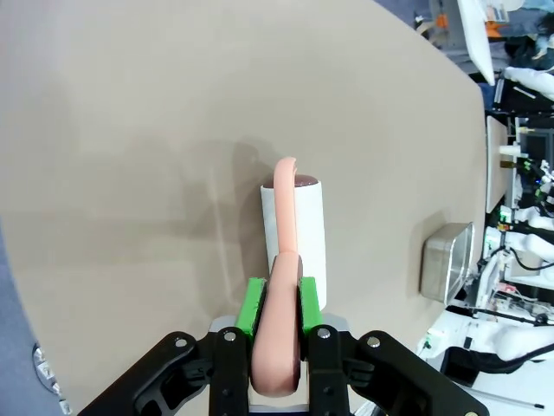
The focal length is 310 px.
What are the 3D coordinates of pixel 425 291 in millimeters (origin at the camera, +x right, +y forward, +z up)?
(264, 501, -139)

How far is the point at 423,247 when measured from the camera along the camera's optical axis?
1.641 ft

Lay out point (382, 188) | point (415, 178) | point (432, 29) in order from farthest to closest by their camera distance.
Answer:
point (432, 29) > point (415, 178) > point (382, 188)

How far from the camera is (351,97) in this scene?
314mm

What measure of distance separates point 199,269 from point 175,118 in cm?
10.4

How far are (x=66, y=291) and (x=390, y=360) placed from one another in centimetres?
17.1

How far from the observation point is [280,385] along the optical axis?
10.1cm

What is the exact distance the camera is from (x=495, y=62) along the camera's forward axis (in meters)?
2.486

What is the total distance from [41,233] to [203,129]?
124mm

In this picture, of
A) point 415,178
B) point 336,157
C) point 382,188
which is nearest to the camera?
point 336,157

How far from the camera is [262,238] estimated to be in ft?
0.813

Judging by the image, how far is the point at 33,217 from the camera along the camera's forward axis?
0.136 meters

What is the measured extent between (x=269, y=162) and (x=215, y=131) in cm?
5.4

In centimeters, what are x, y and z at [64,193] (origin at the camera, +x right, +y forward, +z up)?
(-11.7, 14.8, 1.1)

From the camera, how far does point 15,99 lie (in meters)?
0.119

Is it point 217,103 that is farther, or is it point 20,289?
point 217,103

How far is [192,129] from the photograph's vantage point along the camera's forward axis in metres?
0.199

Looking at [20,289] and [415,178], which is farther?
[415,178]

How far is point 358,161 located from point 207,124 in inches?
7.40

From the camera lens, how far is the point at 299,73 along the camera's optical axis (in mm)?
258

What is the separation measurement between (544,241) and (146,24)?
2188mm

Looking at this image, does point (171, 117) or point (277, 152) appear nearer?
point (171, 117)

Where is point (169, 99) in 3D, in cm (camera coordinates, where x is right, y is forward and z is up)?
(-6.8, 18.4, 7.2)
